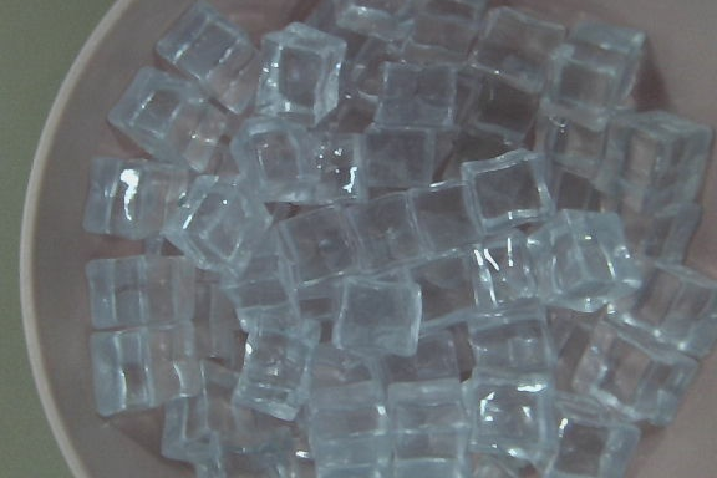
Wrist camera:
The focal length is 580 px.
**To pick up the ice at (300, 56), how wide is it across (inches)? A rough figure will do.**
~1 inch

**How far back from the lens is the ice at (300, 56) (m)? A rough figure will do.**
~0.17 meters

